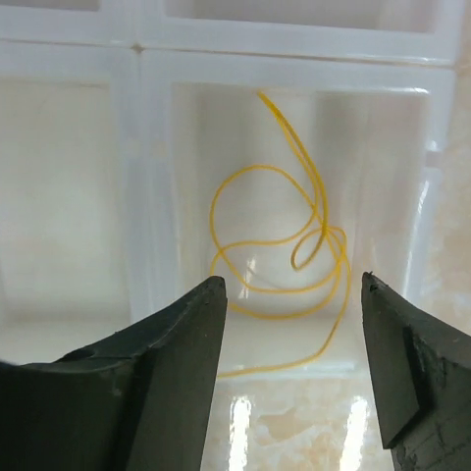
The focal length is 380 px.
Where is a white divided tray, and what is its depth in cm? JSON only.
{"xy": [412, 25], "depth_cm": 14.7}
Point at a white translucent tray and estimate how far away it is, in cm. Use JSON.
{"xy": [59, 275], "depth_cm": 23.7}
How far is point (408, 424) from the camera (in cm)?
8.6
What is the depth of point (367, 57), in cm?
14.4
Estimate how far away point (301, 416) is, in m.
0.293
